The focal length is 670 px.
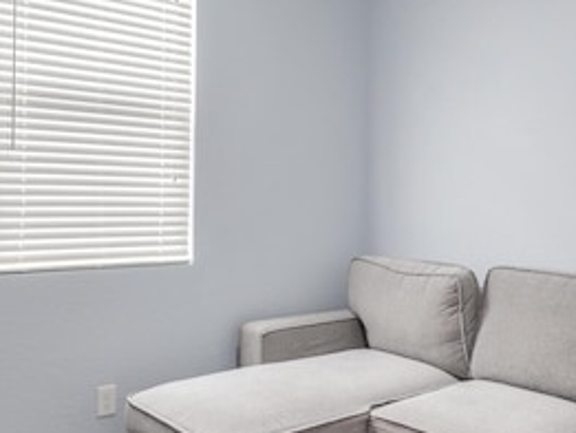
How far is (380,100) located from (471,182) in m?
0.74

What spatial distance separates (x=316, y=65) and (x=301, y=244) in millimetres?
915

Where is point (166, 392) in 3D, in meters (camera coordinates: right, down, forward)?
(-0.42, 0.62, 2.41)

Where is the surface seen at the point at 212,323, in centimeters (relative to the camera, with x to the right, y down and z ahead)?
(-33, 48, 305)

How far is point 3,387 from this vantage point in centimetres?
252

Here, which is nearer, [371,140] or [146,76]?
[146,76]

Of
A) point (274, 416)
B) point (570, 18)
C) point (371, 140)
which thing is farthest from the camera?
point (371, 140)

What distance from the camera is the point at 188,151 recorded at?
9.79 ft

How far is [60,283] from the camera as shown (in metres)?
2.64

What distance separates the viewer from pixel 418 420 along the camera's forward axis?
2238mm

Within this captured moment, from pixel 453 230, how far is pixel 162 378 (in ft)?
4.91

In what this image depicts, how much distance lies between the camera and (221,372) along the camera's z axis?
2870 mm

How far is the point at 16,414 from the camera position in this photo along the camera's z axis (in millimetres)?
2555

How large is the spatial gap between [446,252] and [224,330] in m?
1.12

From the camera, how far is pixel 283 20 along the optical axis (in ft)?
10.7

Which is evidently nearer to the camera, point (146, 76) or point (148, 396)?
point (148, 396)

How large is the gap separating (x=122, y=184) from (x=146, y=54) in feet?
1.85

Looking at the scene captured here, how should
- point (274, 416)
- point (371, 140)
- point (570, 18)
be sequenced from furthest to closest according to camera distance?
point (371, 140)
point (570, 18)
point (274, 416)

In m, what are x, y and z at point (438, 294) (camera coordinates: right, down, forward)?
(0.64, 0.33, 2.84)

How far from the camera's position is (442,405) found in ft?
7.59

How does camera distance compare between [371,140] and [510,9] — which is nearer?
[510,9]

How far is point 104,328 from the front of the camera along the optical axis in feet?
9.02

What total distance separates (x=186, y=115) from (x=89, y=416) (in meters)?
1.31
